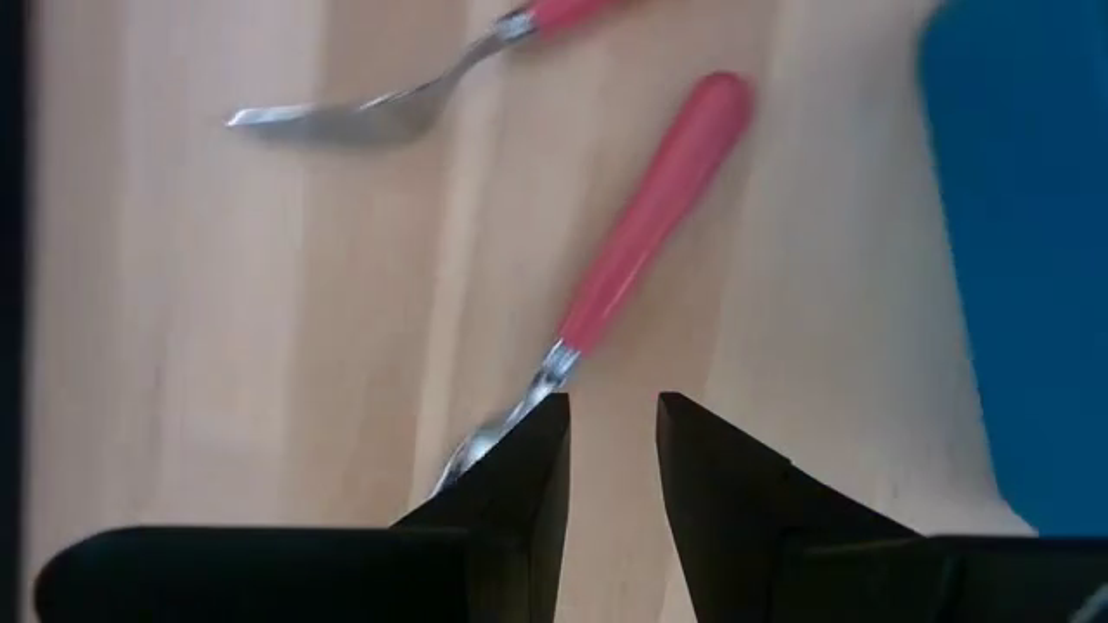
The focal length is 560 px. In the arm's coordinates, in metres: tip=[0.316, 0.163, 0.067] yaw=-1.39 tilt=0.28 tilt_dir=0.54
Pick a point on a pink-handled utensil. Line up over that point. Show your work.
Pink-handled utensil: at (717, 111)
Where the gripper would land: (614, 354)
Gap right in the image ≈ 0.031 m
Gap up in the image ≈ 0.076 m
Image right, in the arm's axes = (cos(yaw), sin(yaw)) = (cos(-1.39), sin(-1.39)) = (0.180, -0.984)
Image up, in the arm's axes = (-sin(yaw), cos(yaw)) = (0.984, 0.180)
Move = gap right * image right + gap up * image up = 0.031 * (0.180, -0.984) + 0.076 * (0.984, 0.180) = (0.080, -0.017) m
Target = tip + move = (0.316, 0.163) + (0.080, -0.017) = (0.396, 0.146) m
Length of the move = sqrt(0.080^2 + (-0.017)^2) = 0.082 m
Lined up before the move (within 0.02 m)? 0.082 >= 0.02, so no
